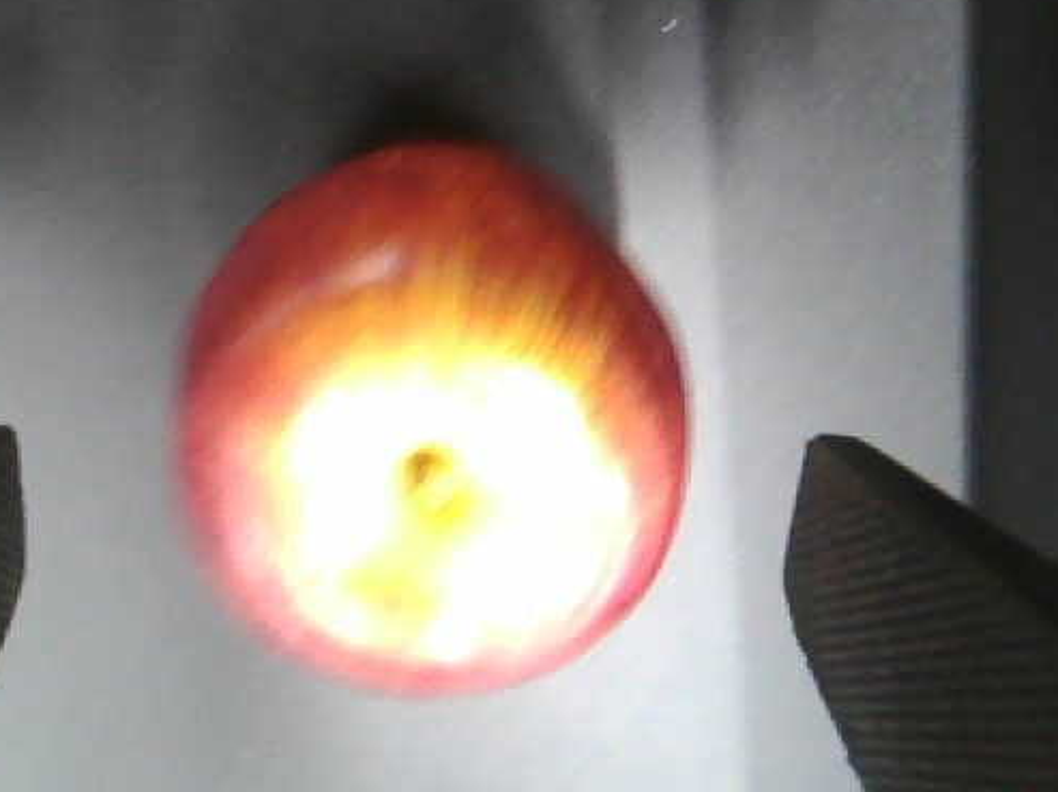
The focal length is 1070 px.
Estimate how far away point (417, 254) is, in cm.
13.6
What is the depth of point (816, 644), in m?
0.116
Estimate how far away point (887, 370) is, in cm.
20.9
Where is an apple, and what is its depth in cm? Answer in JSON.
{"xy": [430, 421], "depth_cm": 13.8}
